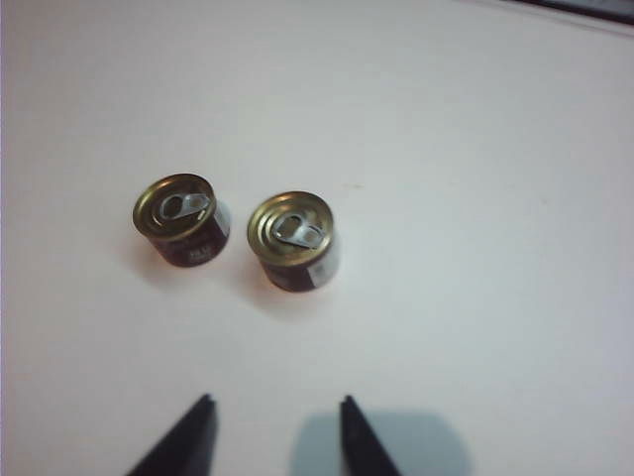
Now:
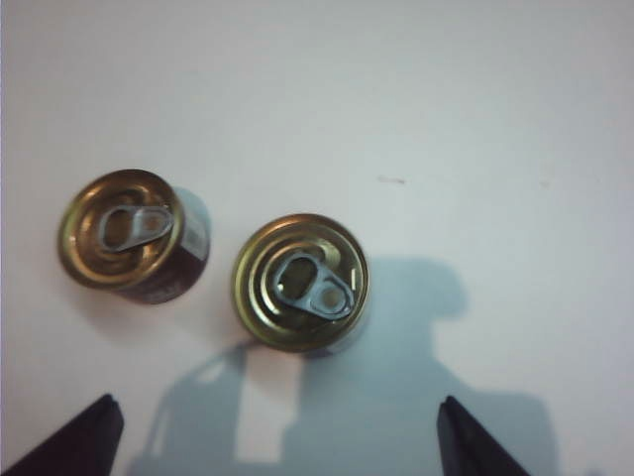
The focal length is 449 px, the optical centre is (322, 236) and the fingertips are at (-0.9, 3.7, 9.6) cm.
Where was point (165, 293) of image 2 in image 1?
[200, 253]
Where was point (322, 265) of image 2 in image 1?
[305, 220]
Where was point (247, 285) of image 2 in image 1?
[257, 229]
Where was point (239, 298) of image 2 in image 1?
[251, 238]
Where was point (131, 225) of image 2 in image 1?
[181, 205]
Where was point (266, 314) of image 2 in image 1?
[269, 246]
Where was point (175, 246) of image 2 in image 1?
[210, 216]
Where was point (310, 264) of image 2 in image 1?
[298, 219]
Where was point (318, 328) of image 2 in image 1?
[301, 253]
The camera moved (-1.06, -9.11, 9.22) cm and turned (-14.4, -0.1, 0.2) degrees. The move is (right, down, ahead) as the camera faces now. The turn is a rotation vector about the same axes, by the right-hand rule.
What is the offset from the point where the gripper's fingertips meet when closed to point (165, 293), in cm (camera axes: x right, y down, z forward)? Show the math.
In image 1: (200, 253)
Lens distortion: small
Corrected for the turn = (200, 253) rotated by (14.4, 0.1, -0.2) degrees = (198, 139)
Disparity in y = 139 - 293 = -154 px
Pixels from centre = 139 - 236 = -97 px
Depth = (focal length · move down - pixels from centre · move ahead) / disparity = (449 · (-9.11) - (-97) · 9.22) / (-154) = (-4090.39 - (-894.34)) / (-154) = -3196.05 / (-154) = 20.8 cm
Right of the camera = (x - centre x) · depth / focal length = (165 - 322) · 20.8 / 449 = -7.3 cm
Down from the camera = (y - centre y) · depth / focal length = (293 - 236) · 20.8 / 449 = 2.6 cm
From the fingertips = (right, down, depth) - fingertips = (-7.3, 2.6, 20.8) - (-0.9, 3.7, 9.6) = (-6.4, -1.1, 11.2) cm
Would the fingertips close on that exact spot? no
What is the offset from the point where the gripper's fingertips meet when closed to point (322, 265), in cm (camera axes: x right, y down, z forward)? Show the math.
In image 1: (305, 220)
Lens distortion: small
Corrected for the turn = (305, 220) rotated by (14.4, 0.1, -0.2) degrees = (305, 104)
Disparity in y = 104 - 265 = -161 px
Pixels from centre = 104 - 236 = -132 px
Depth = (focal length · move down - pixels from centre · move ahead) / disparity = (449 · (-9.11) - (-132) · 9.22) / (-161) = (-4090.39 - (-1217.04)) / (-161) = -2873.35 / (-161) = 17.8 cm
Right of the camera = (x - centre x) · depth / focal length = (322 - 322) · 17.8 / 449 = 0.0 cm
Down from the camera = (y - centre y) · depth / focal length = (265 - 236) · 17.8 / 449 = 1.1 cm
From the fingertips = (right, down, depth) - fingertips = (0.0, 1.1, 17.8) - (-0.9, 3.7, 9.6) = (0.9, -2.6, 8.2) cm
Would the fingertips close on that exact spot? no
